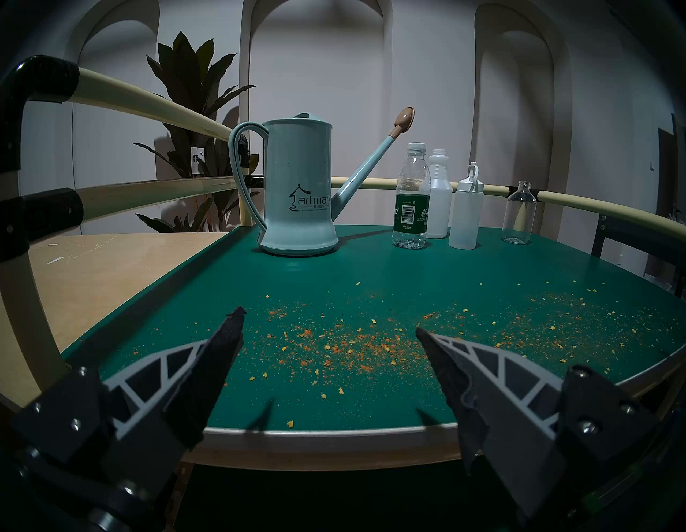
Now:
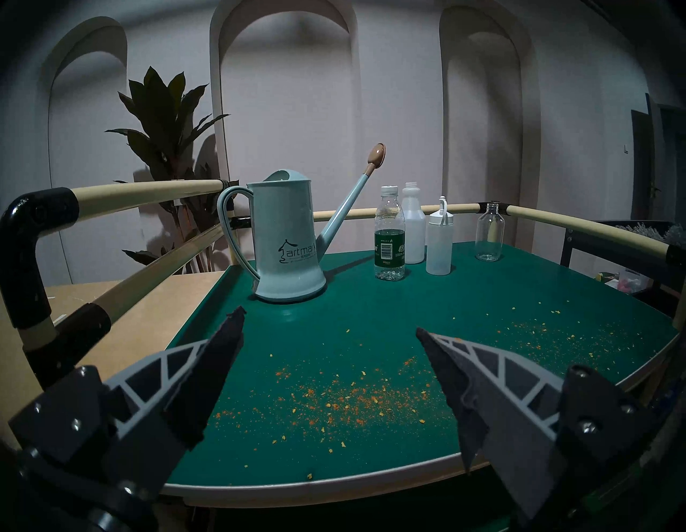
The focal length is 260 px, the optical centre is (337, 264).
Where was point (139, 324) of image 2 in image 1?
[134, 267]
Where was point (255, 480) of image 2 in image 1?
[215, 422]
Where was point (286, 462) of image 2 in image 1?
[261, 404]
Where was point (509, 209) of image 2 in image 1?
[540, 195]
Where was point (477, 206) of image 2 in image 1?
[506, 189]
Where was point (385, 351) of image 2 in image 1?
[400, 304]
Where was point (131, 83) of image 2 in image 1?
[160, 46]
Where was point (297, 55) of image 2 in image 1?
[329, 35]
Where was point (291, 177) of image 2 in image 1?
[310, 118]
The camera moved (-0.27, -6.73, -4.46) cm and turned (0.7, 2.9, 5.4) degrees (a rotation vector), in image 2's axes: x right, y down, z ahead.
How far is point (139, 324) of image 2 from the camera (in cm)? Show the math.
Match in image 1: (134, 267)
Lens distortion: too large to triangulate
Estimated depth ≈ 44.0 cm
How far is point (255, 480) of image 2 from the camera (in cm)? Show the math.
Match in image 1: (215, 422)
Lens distortion: too large to triangulate
Estimated depth ≈ 16.9 cm
